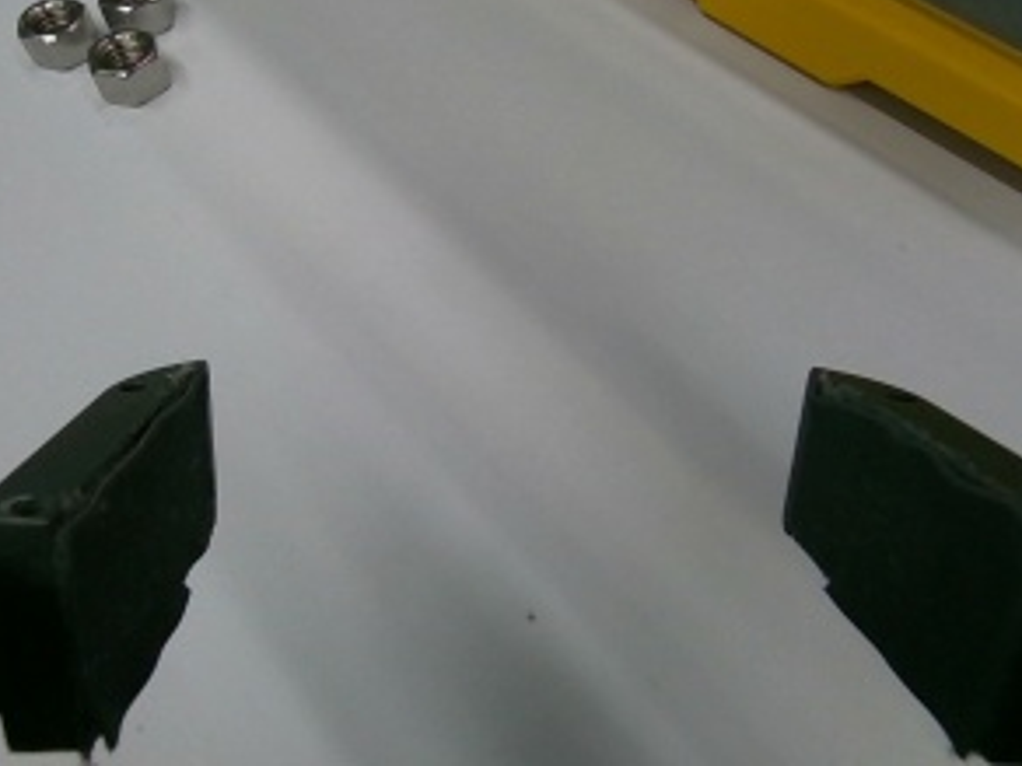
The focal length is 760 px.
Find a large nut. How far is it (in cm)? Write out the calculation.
Pixel: (134, 1)
Edge pixels: (99, 1), (173, 1)
Size in pixels = 173 − 99 = 74 px
Real size ≈ 2.5 cm
Depth = focal length × real size ÷ size in pixels = 760 × 2.5 ÷ 74 = 25.7 cm
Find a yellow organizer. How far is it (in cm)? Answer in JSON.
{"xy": [855, 33], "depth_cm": 20.3}
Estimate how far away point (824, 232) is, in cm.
19.3
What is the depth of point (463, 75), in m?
0.234
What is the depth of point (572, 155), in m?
0.213
